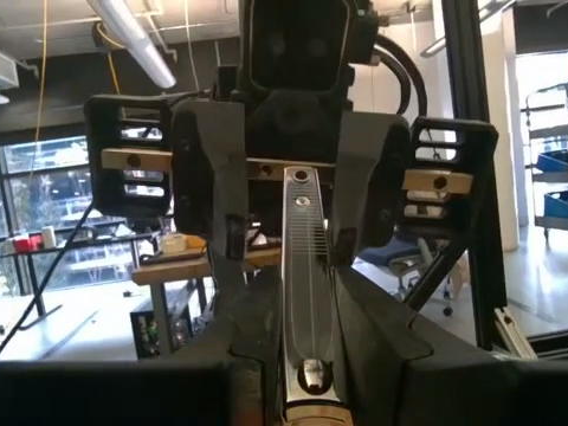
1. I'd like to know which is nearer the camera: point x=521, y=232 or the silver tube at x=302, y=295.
The silver tube at x=302, y=295
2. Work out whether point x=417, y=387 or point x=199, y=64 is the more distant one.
Point x=199, y=64
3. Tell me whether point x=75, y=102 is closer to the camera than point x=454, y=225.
No
